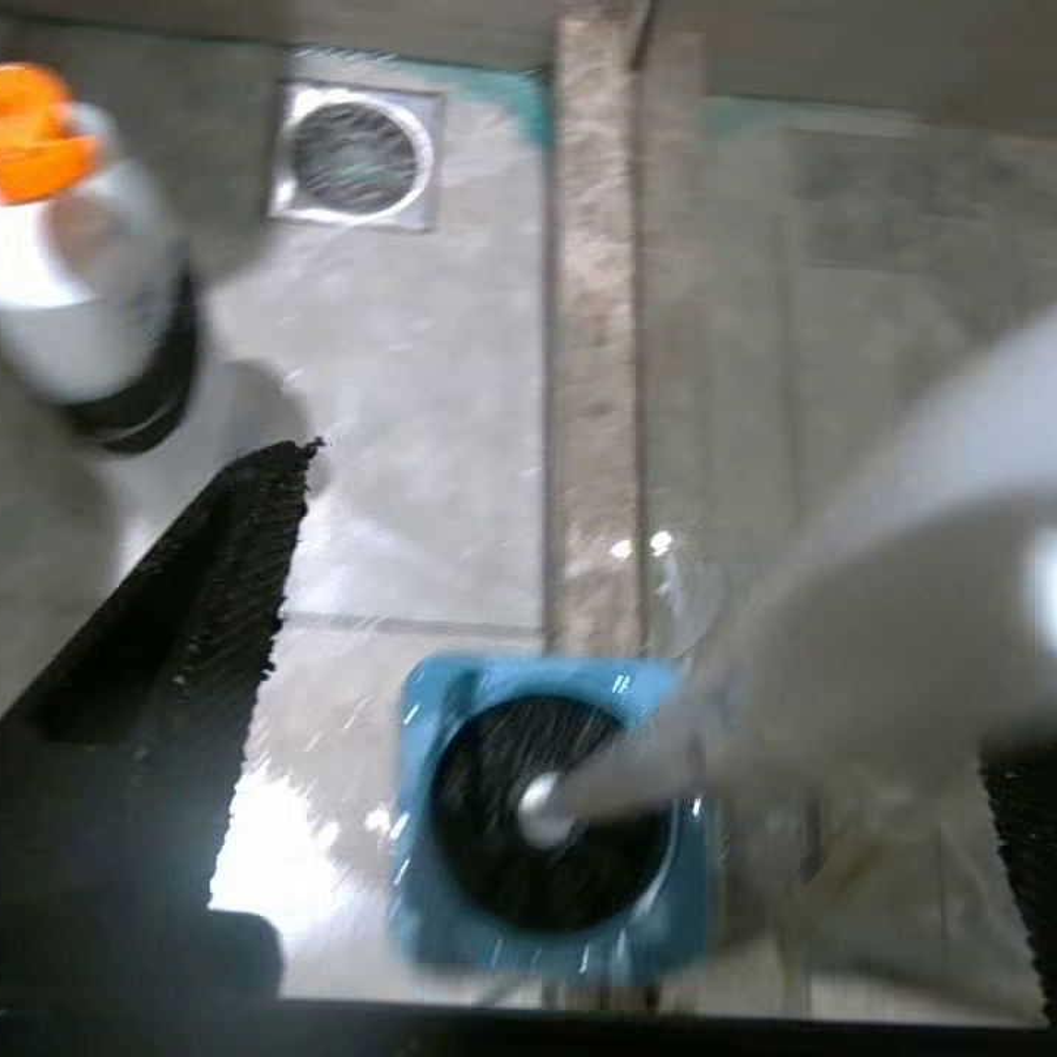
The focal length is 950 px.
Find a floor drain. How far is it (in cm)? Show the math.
Pixel: (351, 181)
Edge pixels: (278, 149), (434, 164)
Size in pixels = √((434 - 278)² + (164 - 149)²) = 157 px
Actual size ≈ 9.4 cm
Depth = focal length × actual size / size in pixels = 950 × 9.4 / 157 = 56.9 cm
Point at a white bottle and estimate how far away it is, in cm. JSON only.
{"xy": [65, 237], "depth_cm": 27.3}
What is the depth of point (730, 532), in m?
0.493
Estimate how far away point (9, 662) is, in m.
0.461
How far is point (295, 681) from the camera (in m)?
0.476
